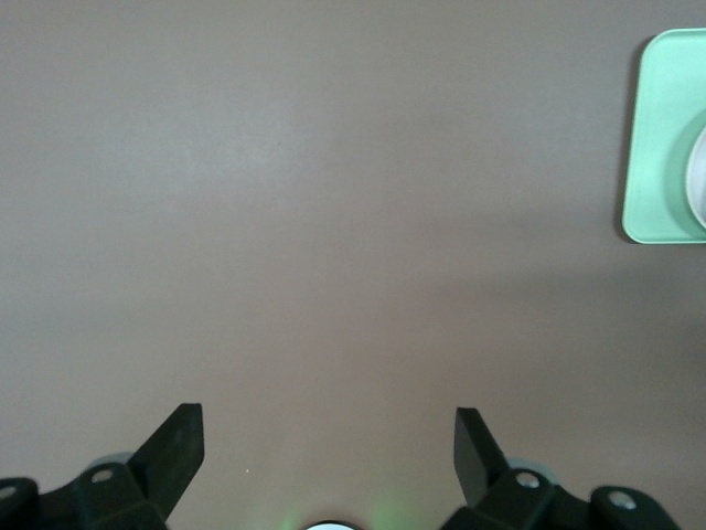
Q: The spot at pixel [603, 402] and the spot at pixel [477, 489]: which is further from the camera?
A: The spot at pixel [603, 402].
Q: Is it the case that the spot at pixel [210, 369] is closer to the camera than the spot at pixel [568, 81]?
A: No.
Q: 53 in: is the spot at pixel [507, 204] farther than that from the camera?
A: No.
Q: Report the point-to-point distance between the spot at pixel [663, 353] and the spot at pixel [477, 489].
A: Roughly 25.5 in.
Q: Estimate how far from the lens the spot at pixel [663, 353] is.
A: Roughly 24.3 in.
Q: Let me know the depth of the spot at pixel [639, 65].
A: Roughly 21.3 in.
Q: What distance separates the spot at pixel [210, 369] from the spot at pixel [603, 402]?
A: Roughly 23.5 in.
